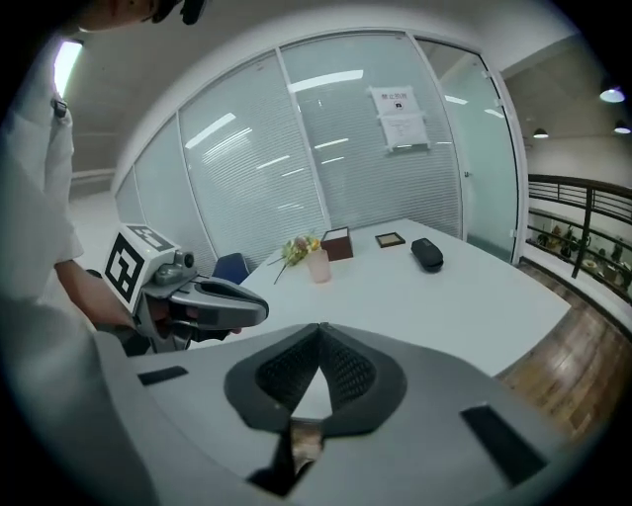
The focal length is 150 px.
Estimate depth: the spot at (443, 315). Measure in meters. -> 0.24m.
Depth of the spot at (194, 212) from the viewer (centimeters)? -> 118cm.
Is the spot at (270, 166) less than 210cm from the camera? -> Yes.
